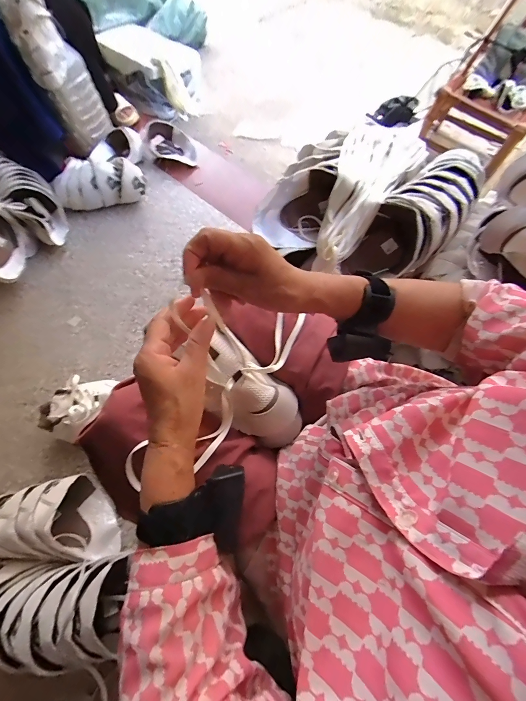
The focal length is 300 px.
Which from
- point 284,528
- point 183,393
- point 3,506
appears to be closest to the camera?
point 183,393

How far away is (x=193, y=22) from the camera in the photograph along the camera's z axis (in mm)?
1530

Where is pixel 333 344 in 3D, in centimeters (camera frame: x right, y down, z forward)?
(7.8, -0.6, 33.1)

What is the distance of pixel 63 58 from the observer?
37.10 inches

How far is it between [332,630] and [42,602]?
0.61 m

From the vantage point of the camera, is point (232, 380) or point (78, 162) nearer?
point (232, 380)

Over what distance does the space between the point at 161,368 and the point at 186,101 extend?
1.63 metres

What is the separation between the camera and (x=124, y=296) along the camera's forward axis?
0.96 m

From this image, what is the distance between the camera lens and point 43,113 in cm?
104.6

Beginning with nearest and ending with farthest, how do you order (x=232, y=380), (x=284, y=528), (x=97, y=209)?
(x=284, y=528)
(x=232, y=380)
(x=97, y=209)

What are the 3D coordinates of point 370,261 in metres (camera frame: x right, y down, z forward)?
(0.253, -0.211, 0.708)

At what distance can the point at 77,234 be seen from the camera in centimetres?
103.8

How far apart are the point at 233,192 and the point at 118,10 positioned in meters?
1.23

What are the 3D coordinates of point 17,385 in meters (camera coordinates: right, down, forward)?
(-0.695, 0.099, 0.848)

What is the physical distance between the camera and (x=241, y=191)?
1.25 meters

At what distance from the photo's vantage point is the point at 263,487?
0.36 metres

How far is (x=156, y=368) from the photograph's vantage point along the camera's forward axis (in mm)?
263

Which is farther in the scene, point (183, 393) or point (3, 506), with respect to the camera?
point (3, 506)

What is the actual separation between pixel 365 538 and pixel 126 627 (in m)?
0.19

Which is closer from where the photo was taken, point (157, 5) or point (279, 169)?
point (279, 169)

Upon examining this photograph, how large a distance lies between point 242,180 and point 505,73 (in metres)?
1.36

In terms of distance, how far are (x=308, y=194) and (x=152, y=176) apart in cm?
79.6

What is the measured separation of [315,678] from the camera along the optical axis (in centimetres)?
19.7
